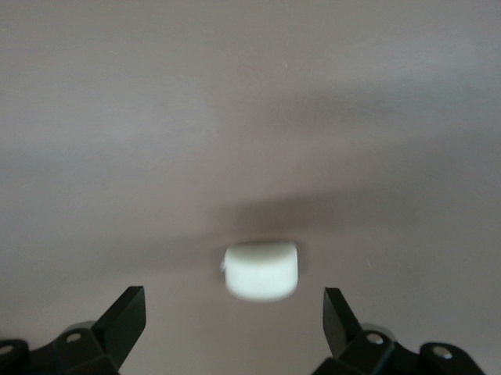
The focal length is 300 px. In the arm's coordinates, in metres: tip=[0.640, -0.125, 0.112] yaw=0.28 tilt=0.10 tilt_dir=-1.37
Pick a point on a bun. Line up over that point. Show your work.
Bun: pixel (262, 270)
Going straight down, the gripper lands at: (242, 236)
Error right in the picture ≈ 0.017 m
Error up in the picture ≈ -0.013 m
Picture right, in the arm's axes = (cos(yaw), sin(yaw)) = (cos(0.28), sin(0.28)) = (0.961, 0.276)
Picture up, in the arm's axes = (-sin(yaw), cos(yaw)) = (-0.276, 0.961)
Move = error right × picture right + error up × picture up = 0.017 × (0.961, 0.276) + (-0.013) × (-0.276, 0.961) = (0.020, -0.008) m
Target = tip + move = (0.640, -0.125) + (0.020, -0.008) = (0.660, -0.133) m
Length of the move = √(0.020² + (-0.008)²) = 0.022 m
Lined up already (within 0.02 m)? 0.022 ≥ 0.02, so no
